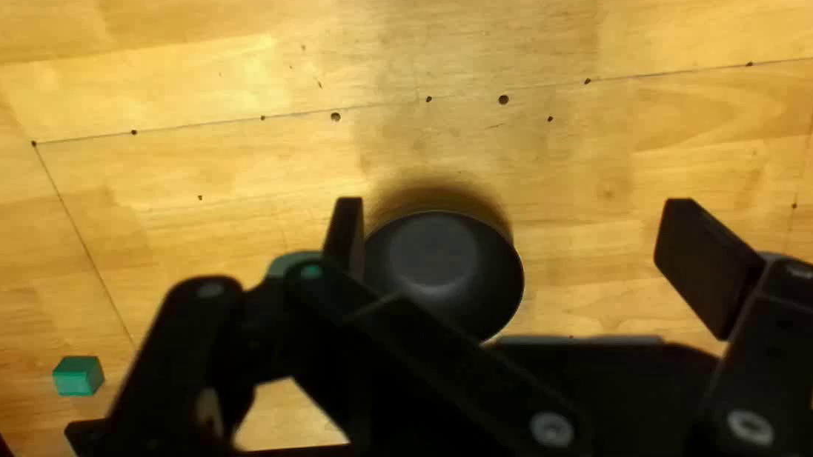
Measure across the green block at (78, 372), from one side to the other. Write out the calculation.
True size ~ 4.6 cm
Edges: (78, 356), (78, 395)
Apparent size = 395 - 356 = 39 px
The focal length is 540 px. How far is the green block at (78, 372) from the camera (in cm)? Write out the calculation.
Distance from the camera = focal length * true size / apparent size = 540 * 4.6 / 39 = 63.7 cm
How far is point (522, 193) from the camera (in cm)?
56.8
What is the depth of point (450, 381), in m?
0.078
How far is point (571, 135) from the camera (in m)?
0.540
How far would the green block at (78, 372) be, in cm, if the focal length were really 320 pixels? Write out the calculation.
Distance from the camera = focal length * true size / apparent size = 320 * 4.6 / 39 = 37.7 cm
